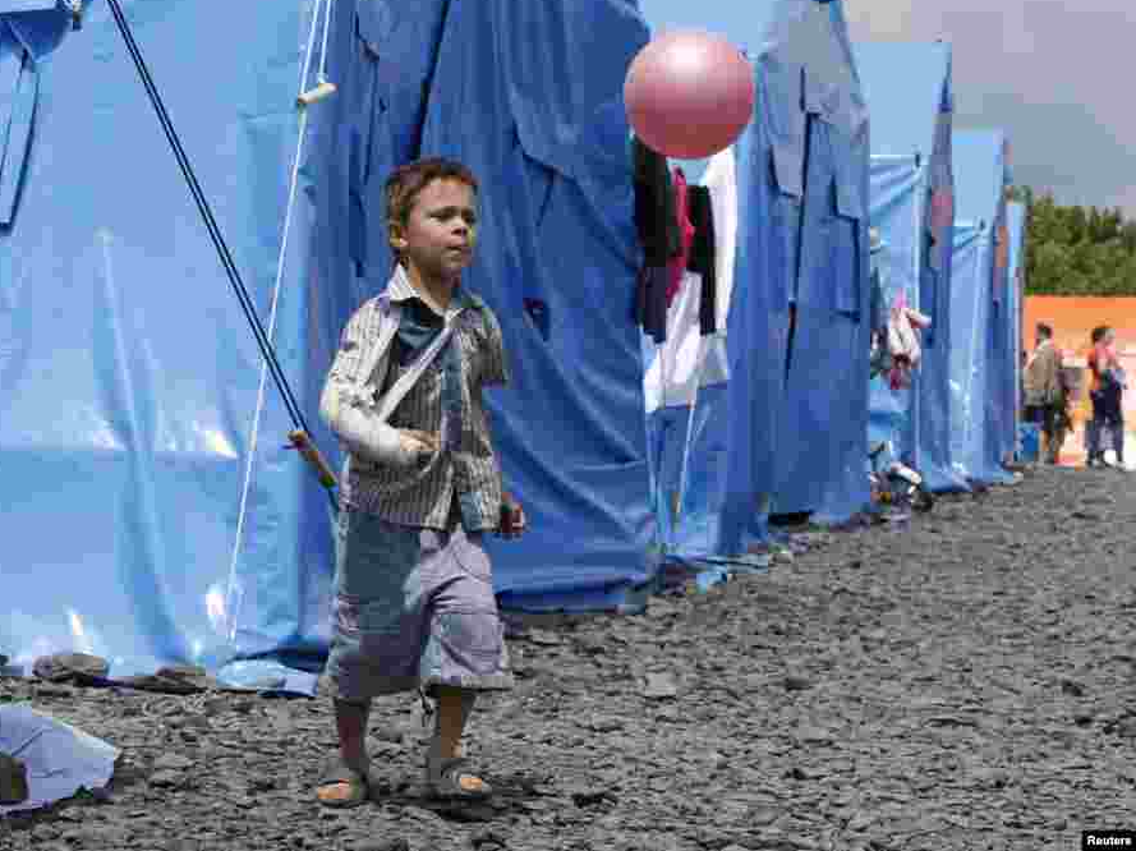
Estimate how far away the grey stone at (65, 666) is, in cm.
1044.5
